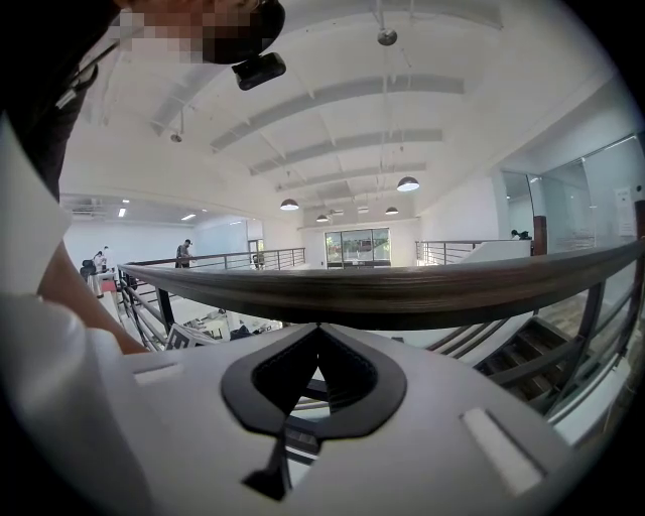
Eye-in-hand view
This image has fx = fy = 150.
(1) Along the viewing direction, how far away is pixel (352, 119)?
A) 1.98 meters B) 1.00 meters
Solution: A) 1.98 meters
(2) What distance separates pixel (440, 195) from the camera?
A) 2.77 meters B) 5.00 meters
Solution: A) 2.77 meters
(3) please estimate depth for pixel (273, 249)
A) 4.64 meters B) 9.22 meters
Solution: A) 4.64 meters
